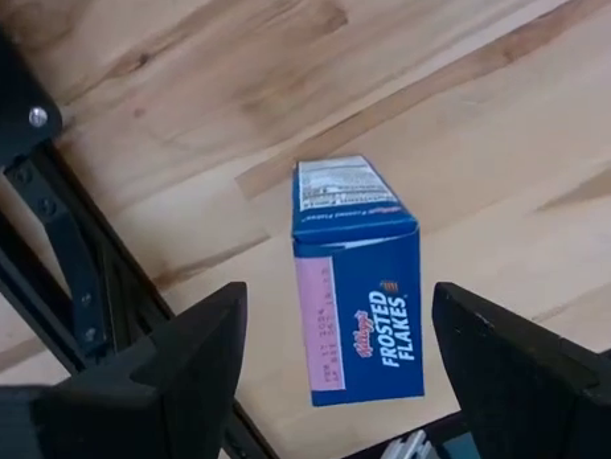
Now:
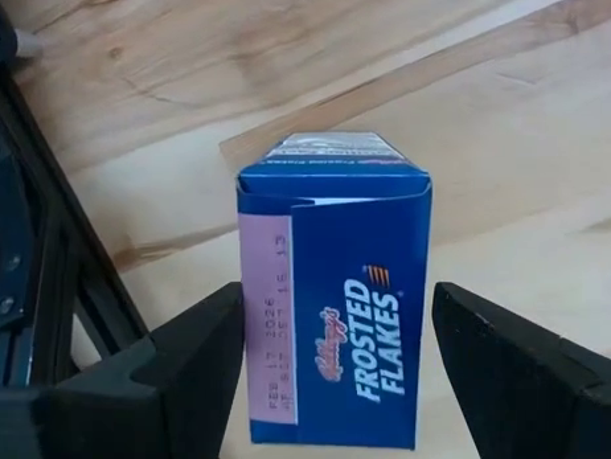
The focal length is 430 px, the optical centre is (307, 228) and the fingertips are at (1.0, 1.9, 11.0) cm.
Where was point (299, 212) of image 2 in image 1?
[336, 254]
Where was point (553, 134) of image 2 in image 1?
[505, 139]
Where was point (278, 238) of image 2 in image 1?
[323, 271]
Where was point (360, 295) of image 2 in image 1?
[380, 300]
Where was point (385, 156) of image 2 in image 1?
[384, 202]
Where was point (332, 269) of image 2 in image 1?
[360, 285]
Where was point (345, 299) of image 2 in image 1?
[370, 304]
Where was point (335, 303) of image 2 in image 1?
[364, 307]
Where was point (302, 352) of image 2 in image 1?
[344, 341]
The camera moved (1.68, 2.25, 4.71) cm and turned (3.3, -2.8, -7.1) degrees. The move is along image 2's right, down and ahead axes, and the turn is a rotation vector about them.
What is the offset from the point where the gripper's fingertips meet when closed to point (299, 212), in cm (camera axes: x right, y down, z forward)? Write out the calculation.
In image 1: (336, 254)
Lens distortion: small
With the camera's turn undone = (336, 254) rotated by (-3.3, 2.8, 7.1) degrees = (352, 284)
Parallax in y = 284 - 212 = 72 px
Pixels from centre = 284 - 228 = 56 px
Depth = (focal length * move down - pixels from centre * move ahead) / parallax = (430 * 2.25 - 56 * 4.71) / 72 = (967.5 - 263.76) / 72 = 703.74 / 72 = 9.8 cm
Right of the camera = (x - centre x) * depth / focal length = (299 - 307) * 9.8 / 430 = -0.2 cm
Down from the camera = (y - centre y) * depth / focal length = (212 - 228) * 9.8 / 430 = -0.4 cm
Offset = (right, down, depth) - fingertips = (-0.2, -0.4, 9.8) - (1.0, 1.9, 11.0) = (-1.2, -2.3, -1.2) cm
Between the fingers? no
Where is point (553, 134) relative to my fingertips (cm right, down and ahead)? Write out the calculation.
In image 1: (505, 139)
Lens distortion: small
With the camera's turn undone = (505, 139) rotated by (-3.3, 2.8, 7.1) degrees = (537, 189)
Parallax in y = 189 - 134 = 55 px
Pixels from centre = 189 - 228 = -39 px
Depth = (focal length * move down - pixels from centre * move ahead) / parallax = (430 * 2.25 - (-39) * 4.71) / 55 = (967.5 - (-183.69)) / 55 = 1151.19 / 55 = 20.9 cm
Right of the camera = (x - centre x) * depth / focal length = (553 - 307) * 20.9 / 430 = 12.0 cm
Down from the camera = (y - centre y) * depth / focal length = (134 - 228) * 20.9 / 430 = -4.6 cm
Offset = (right, down, depth) - fingertips = (12.0, -4.6, 20.9) - (1.0, 1.9, 11.0) = (11.0, -6.5, 9.9) cm
Between the fingers? no
